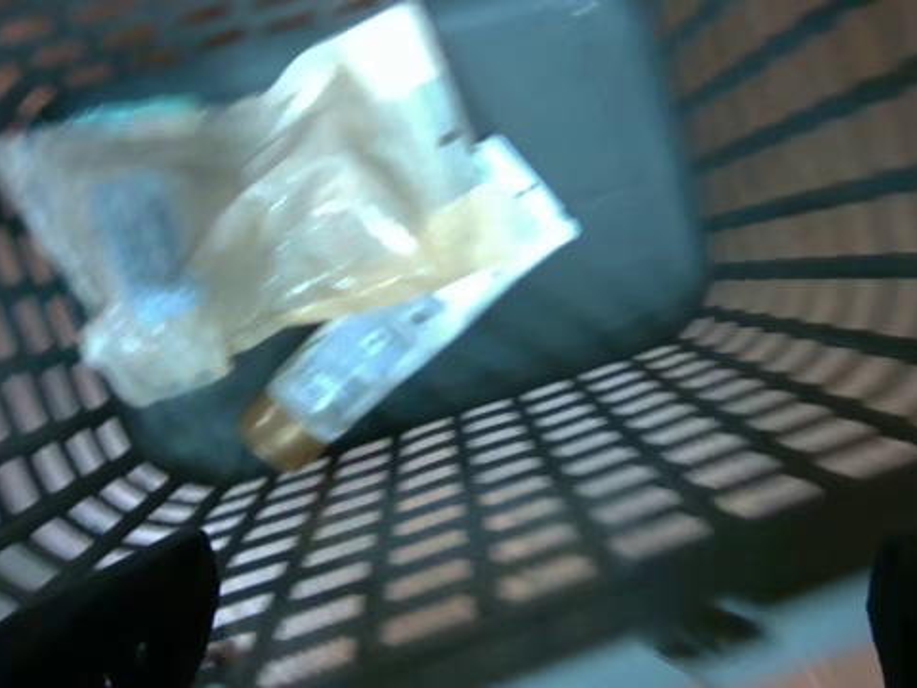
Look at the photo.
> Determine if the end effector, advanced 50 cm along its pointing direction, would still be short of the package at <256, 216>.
nope
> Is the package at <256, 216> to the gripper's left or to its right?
Left!
